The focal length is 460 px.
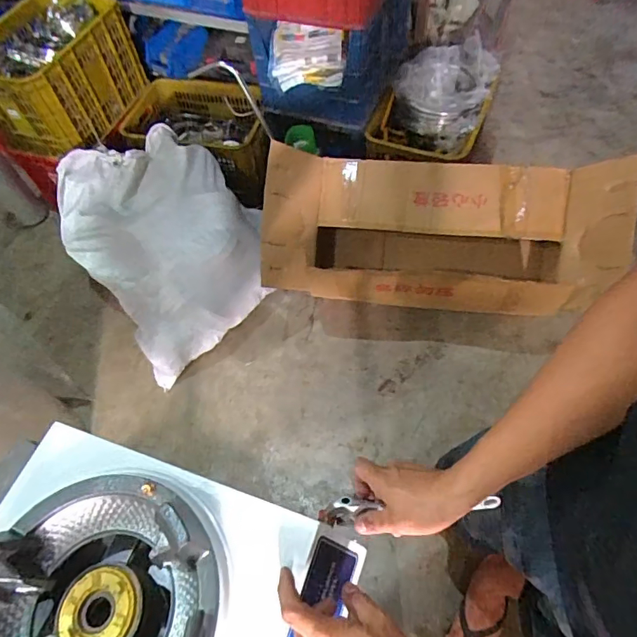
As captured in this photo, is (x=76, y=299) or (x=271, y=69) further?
(x=76, y=299)

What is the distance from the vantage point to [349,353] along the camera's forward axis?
5.165ft

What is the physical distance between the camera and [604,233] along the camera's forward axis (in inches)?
49.84

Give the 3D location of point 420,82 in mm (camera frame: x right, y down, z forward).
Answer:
(384, -892, 1755)

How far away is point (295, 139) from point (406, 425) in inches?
39.09

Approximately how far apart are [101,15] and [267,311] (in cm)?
114.2

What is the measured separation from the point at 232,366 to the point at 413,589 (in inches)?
33.17

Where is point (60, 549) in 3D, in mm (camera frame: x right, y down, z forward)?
(-273, 244, 492)

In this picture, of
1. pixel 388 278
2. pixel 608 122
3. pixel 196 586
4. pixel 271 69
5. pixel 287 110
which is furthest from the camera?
pixel 608 122

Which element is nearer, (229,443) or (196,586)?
(196,586)

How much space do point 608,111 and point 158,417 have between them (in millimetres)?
2190

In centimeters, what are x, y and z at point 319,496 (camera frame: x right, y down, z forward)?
(0.3, 50.5, 132.0)

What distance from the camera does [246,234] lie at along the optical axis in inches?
56.07

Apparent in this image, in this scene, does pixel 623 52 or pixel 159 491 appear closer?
pixel 159 491

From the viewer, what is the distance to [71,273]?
1.780 m

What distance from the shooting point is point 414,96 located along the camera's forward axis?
175.6 cm

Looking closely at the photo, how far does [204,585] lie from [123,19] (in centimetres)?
187.3

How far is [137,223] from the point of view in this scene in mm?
1387

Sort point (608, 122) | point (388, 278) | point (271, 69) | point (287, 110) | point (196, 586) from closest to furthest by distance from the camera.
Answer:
point (196, 586) < point (388, 278) < point (271, 69) < point (287, 110) < point (608, 122)

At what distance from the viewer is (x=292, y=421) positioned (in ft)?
4.766

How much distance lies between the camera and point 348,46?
1.436 meters

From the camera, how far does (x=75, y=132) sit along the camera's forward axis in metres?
1.532

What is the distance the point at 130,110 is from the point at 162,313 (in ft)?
2.867
